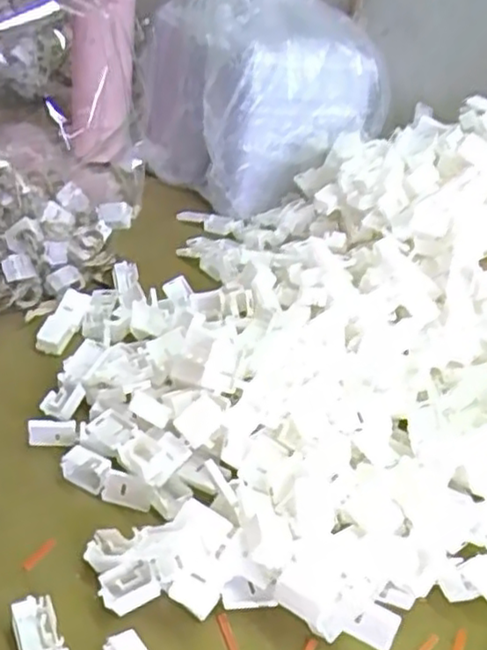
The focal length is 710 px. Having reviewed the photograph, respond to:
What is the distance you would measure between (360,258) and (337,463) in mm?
220

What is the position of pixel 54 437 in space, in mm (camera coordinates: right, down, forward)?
(-110, 65, 405)

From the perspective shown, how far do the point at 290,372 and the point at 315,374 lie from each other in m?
0.02

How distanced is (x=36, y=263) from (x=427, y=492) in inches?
12.54

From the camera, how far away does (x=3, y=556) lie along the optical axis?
13.55 inches

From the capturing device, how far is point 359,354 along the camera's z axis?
0.46 metres

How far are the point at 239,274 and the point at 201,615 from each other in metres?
0.28

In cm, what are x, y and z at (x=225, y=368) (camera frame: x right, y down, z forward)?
(-1.0, 2.5, 40.6)

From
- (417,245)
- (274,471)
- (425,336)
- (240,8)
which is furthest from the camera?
(240,8)

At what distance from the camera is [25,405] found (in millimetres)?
448

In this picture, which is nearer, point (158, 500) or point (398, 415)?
point (158, 500)

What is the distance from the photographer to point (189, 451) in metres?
0.39

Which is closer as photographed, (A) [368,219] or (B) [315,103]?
(A) [368,219]

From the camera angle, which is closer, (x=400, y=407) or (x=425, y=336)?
(x=400, y=407)

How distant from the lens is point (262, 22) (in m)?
0.66

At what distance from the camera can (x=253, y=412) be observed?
39.8 centimetres

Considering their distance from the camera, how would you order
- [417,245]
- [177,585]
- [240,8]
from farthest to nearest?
[240,8] → [417,245] → [177,585]

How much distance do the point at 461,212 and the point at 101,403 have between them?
0.30 metres

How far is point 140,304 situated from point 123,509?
0.513 feet

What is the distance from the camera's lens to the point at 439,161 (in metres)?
0.59

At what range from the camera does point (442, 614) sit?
351mm

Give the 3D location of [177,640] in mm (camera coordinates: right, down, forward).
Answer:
(-30, 145, 320)

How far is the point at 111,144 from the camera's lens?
0.88m
